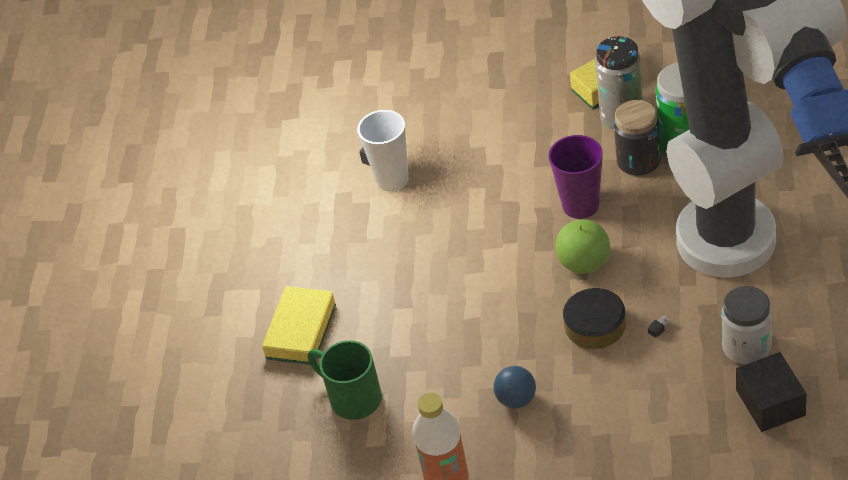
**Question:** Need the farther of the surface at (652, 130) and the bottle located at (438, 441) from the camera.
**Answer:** The surface at (652, 130)

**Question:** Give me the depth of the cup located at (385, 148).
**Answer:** 8.5 feet

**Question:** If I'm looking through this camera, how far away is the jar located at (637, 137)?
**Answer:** 8.4 feet

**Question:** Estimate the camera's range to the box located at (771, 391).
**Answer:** 7.5 feet

